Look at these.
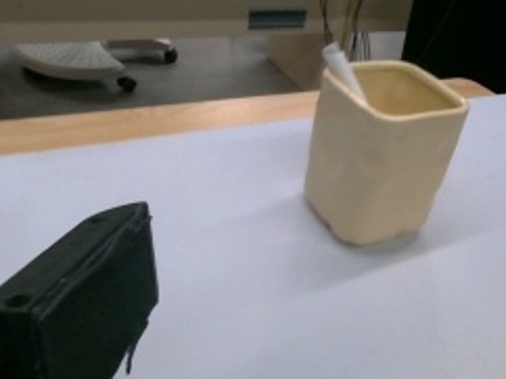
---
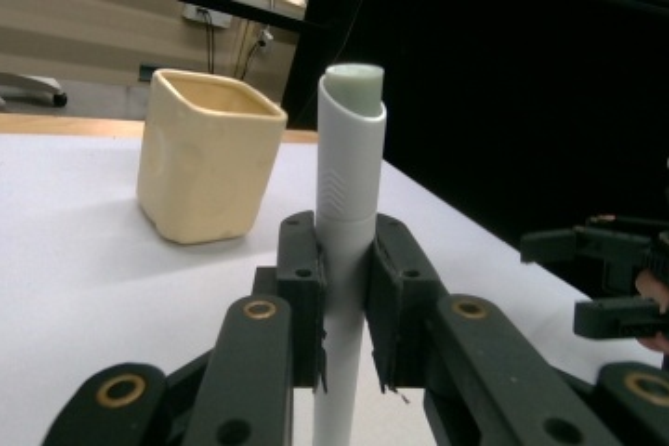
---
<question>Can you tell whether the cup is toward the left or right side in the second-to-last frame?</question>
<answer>Right.</answer>
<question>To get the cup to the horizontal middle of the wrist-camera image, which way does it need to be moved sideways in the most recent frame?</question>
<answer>Right.</answer>
